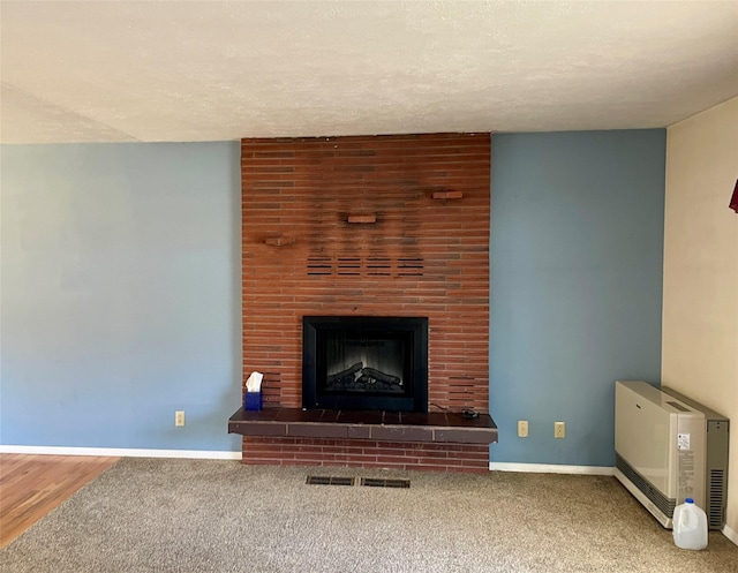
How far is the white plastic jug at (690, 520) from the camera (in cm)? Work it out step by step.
Edge pixels: (690, 497), (690, 549)
Real span ≈ 26.1 cm
Span in the image = 549 - 497 = 52 px
Focal length ≈ 480 px
Depth = focal length * real span / span in the image = 480 * 26.1 / 52 = 240.9 cm
